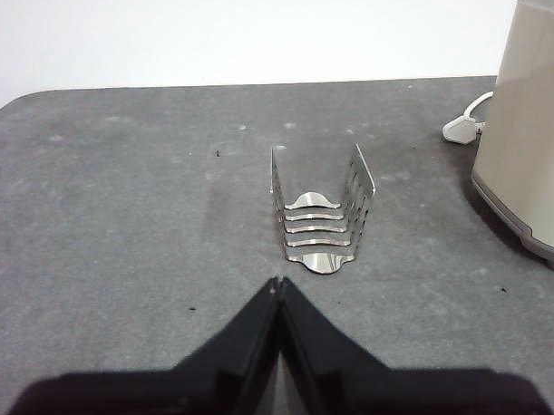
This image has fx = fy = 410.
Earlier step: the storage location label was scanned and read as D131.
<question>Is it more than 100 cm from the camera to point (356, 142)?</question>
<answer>No.</answer>
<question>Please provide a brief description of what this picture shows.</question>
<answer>A slotted metal rack stands on a dark grey surface between a black gripper in the foreground and a white wall behind, with part of a beige object and a white plug at the right.</answer>
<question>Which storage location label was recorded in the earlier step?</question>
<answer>D131</answer>
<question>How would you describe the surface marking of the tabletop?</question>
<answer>Mottled grey with small specks</answer>
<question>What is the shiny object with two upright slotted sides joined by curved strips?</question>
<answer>It appears to be a small metal rack or holder.</answer>
